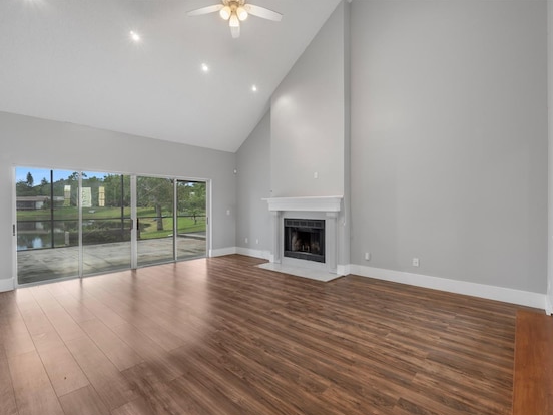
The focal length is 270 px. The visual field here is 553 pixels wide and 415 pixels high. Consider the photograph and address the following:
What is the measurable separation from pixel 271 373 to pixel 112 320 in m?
2.19

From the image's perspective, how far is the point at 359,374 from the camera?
85.9 inches

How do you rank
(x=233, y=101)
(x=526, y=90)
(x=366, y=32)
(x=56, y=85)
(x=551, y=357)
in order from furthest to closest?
(x=233, y=101)
(x=366, y=32)
(x=56, y=85)
(x=526, y=90)
(x=551, y=357)

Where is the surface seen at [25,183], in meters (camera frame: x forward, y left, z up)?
(4.72, 4.46, 0.42)

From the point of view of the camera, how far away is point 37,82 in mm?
4182

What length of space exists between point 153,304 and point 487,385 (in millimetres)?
3712

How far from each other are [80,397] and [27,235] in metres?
4.28

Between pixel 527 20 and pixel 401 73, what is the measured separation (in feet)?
5.24

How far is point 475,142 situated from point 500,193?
2.67ft

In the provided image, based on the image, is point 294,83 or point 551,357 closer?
point 551,357

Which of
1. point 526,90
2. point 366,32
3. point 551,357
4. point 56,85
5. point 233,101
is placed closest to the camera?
point 551,357

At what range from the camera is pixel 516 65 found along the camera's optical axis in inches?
146

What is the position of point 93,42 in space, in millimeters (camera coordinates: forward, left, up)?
(3966, 2716, 2443)

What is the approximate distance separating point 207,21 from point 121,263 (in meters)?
5.12

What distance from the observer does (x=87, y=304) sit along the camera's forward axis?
3.75 meters

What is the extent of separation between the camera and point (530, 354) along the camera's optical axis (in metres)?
2.37

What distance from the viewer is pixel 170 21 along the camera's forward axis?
4.20 metres

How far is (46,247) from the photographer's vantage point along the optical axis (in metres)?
5.02

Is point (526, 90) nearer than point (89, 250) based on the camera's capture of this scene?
Yes

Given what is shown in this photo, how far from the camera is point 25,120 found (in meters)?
4.58

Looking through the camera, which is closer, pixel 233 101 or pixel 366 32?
pixel 366 32

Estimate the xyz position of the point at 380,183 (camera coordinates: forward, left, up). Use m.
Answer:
(4.97, -1.89, 0.43)

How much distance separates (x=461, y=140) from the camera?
4.15 metres
